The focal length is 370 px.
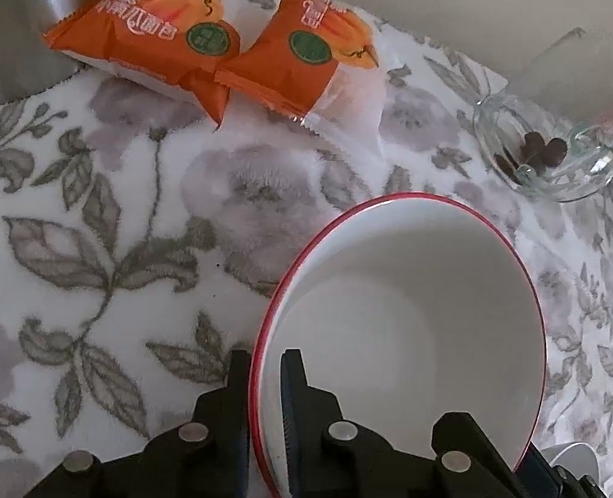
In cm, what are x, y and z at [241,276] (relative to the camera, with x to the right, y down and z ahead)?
(-2.7, 1.1, 15.3)

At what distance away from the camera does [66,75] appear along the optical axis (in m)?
0.148

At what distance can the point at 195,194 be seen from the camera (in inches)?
6.12

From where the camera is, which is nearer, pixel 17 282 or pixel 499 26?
pixel 17 282

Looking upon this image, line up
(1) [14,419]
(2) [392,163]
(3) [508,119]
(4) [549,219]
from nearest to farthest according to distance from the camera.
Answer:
(1) [14,419], (2) [392,163], (3) [508,119], (4) [549,219]

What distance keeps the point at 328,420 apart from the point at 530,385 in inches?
3.52

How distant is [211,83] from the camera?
0.147 metres

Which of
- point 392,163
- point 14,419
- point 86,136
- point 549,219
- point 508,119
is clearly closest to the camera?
point 14,419

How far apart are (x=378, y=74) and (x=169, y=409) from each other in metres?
0.181

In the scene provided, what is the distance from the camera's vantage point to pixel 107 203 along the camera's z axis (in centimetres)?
14.1

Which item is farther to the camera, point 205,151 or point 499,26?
point 499,26

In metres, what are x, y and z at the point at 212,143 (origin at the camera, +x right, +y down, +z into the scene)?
(-0.043, -0.050, 0.165)

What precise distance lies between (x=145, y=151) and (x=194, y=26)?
64mm

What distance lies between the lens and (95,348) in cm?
12.4

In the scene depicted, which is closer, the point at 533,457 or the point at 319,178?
the point at 533,457

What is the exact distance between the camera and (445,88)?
0.806 ft

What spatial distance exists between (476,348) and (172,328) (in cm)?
12.6

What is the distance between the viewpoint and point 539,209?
0.246 m

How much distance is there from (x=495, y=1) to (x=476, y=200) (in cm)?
20.3

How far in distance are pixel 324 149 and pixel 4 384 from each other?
184 mm

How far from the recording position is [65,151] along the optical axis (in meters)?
0.140

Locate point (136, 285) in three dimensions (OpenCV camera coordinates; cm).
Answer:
(-6.8, 1.5, 13.7)

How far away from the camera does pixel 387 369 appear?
15.2 centimetres
